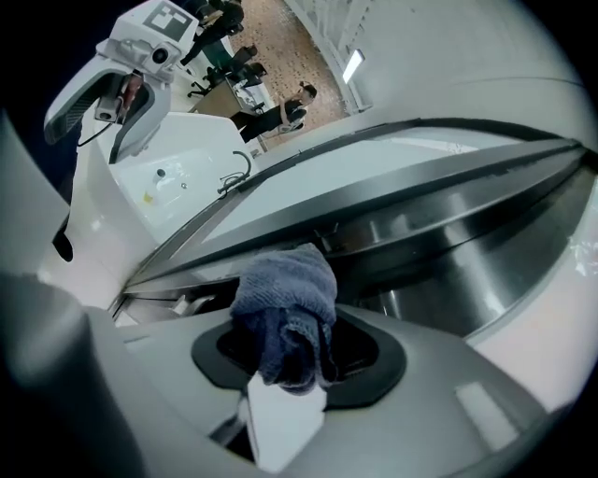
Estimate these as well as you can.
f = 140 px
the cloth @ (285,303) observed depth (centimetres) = 7.2
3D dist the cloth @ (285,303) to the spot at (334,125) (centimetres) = 279.4
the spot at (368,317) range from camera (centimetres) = 7.2
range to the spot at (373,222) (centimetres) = 12.1
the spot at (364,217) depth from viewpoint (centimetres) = 13.0
